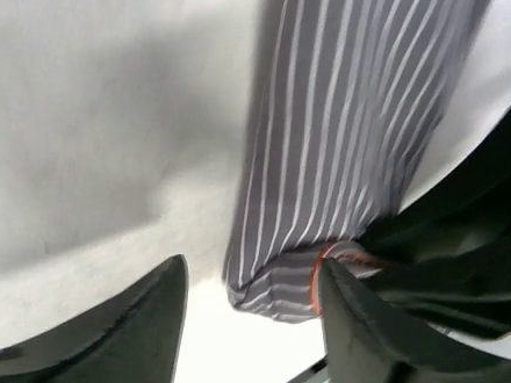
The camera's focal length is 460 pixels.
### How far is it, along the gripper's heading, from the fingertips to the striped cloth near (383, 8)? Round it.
Approximately 0.07 meters.

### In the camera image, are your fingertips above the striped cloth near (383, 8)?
No.

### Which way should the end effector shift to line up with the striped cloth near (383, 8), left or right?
For the striped cloth near (383, 8), it's right.

